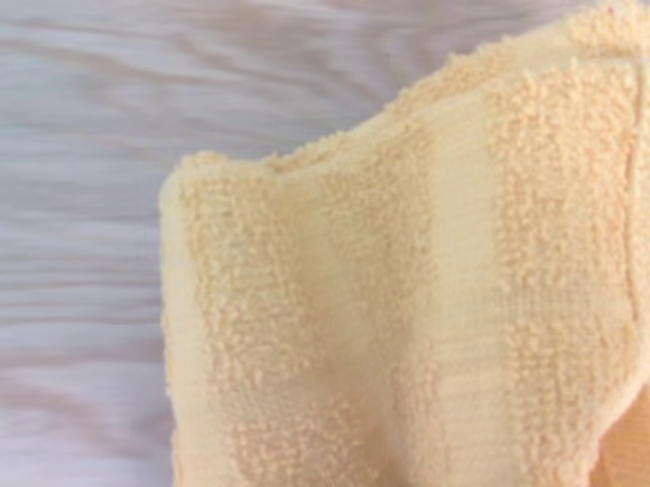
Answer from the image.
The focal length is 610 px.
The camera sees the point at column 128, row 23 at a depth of 149 millimetres.
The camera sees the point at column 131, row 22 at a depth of 149 millimetres.
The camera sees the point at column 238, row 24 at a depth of 155 millimetres.
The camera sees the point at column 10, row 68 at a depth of 142 millimetres.
